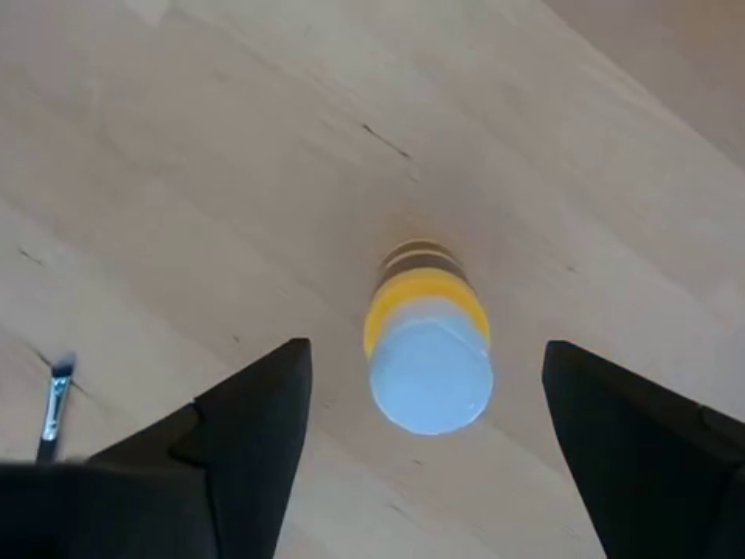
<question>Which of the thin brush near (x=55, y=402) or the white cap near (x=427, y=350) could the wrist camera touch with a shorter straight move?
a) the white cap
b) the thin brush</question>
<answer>a) the white cap</answer>
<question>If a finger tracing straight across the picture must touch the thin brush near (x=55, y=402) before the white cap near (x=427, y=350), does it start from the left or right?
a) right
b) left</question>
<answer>b) left</answer>
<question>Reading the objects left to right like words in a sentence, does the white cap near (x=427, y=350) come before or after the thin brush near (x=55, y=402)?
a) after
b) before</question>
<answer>a) after</answer>
